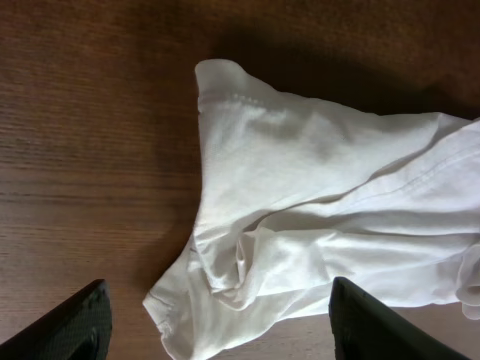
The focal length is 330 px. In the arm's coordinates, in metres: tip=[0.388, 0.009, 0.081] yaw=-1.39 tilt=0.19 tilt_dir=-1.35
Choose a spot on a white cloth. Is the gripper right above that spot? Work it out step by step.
White cloth: pixel (363, 196)
Spot straight below the gripper: (189, 170)
Offset right in the image ≈ 0.093 m
Offset up in the image ≈ -0.012 m
Image right, in the arm's axes = (cos(yaw), sin(yaw)) = (cos(-1.39), sin(-1.39)) = (0.180, -0.984)
Image up, in the arm's axes = (-sin(yaw), cos(yaw)) = (0.984, 0.180)
Move = offset right × image right + offset up × image up = 0.093 × (0.180, -0.984) + (-0.012) × (0.984, 0.180) = (0.005, -0.094) m
New position = tip + move = (0.388, 0.009) + (0.005, -0.094) = (0.393, -0.085) m
Length of the move = √(0.005² + (-0.094)²) = 0.094 m
Lined up (within 0.02 m)? 0.094 ≥ 0.02, so no
